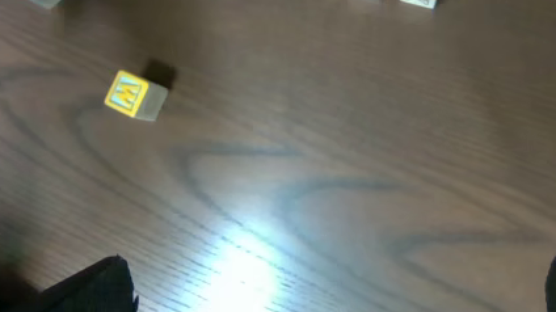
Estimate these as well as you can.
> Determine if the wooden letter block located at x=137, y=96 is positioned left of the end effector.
yes
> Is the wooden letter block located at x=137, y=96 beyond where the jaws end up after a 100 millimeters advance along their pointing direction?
yes
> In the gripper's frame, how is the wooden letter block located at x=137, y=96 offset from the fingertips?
155 millimeters to the left, then 40 millimeters down, then 241 millimeters forward
